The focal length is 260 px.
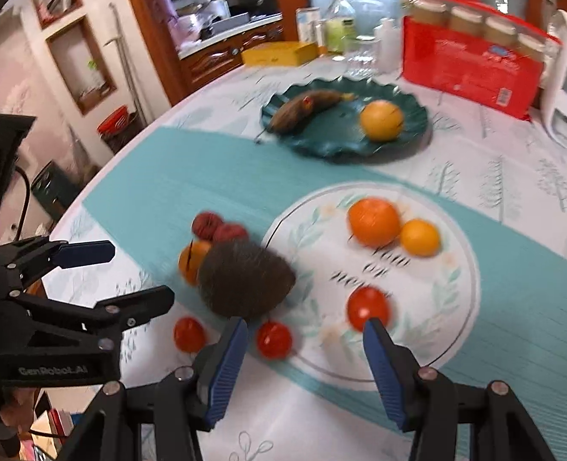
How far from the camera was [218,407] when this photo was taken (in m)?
0.06

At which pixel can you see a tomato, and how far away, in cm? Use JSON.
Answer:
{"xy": [367, 307], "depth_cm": 16.7}

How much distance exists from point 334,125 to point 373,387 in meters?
0.32

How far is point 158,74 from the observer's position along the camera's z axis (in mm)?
1066

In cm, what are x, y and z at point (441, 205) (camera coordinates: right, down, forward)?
(16.5, -3.0, 23.7)

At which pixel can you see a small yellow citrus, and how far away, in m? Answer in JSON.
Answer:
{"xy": [420, 237], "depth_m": 0.193}

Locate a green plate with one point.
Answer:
(338, 140)

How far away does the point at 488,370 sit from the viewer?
134 mm

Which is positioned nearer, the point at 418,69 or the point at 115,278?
the point at 115,278

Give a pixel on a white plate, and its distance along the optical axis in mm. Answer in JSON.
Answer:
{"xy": [444, 302], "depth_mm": 179}

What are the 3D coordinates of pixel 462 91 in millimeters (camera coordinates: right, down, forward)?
(343, -288, 372)

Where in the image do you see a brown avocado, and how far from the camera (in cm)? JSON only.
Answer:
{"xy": [244, 279], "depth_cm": 16.8}

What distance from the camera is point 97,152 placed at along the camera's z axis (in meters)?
1.27

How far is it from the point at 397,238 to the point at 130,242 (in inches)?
12.10

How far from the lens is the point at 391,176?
0.27 m

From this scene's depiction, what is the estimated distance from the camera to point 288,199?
0.28m

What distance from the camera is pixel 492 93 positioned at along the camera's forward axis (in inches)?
12.98

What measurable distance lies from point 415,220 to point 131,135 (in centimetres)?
147.4

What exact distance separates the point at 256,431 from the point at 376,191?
251mm

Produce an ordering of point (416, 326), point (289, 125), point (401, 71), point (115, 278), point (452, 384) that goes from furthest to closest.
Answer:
1. point (401, 71)
2. point (289, 125)
3. point (115, 278)
4. point (416, 326)
5. point (452, 384)

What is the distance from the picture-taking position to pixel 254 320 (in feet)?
0.67
